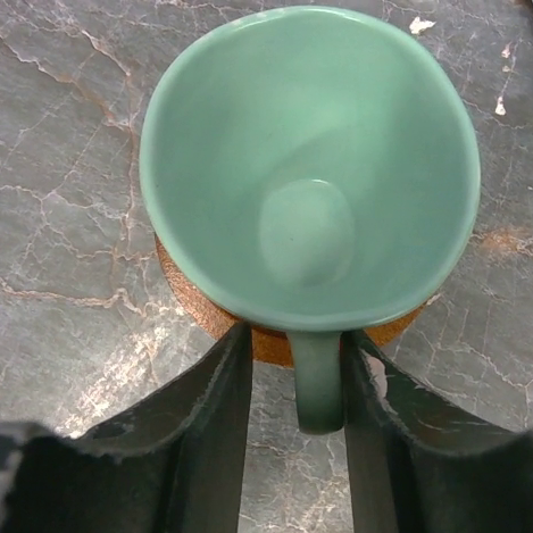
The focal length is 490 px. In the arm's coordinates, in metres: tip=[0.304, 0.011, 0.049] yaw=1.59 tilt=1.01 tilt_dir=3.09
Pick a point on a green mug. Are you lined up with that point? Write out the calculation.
Green mug: pixel (311, 161)
Spot straight below the gripper: (294, 335)
Offset right in the image: about 0.007 m
Offset up in the image: about 0.060 m
Image right, in the arm's axes = (cos(yaw), sin(yaw)) = (cos(1.59), sin(1.59)) = (-0.019, 1.000)
Image up, in the arm's axes = (-sin(yaw), cos(yaw)) = (-1.000, -0.019)
Move = offset right * image right + offset up * image up = 0.007 * (-0.019, 1.000) + 0.060 * (-1.000, -0.019) = (-0.060, 0.006) m
Target = tip + move = (0.304, 0.011) + (-0.060, 0.006) = (0.244, 0.017) m
Length of the move = sqrt((-0.060)^2 + 0.006^2) = 0.060 m
Lined up (within 0.02 m)? 0.060 >= 0.02, so no
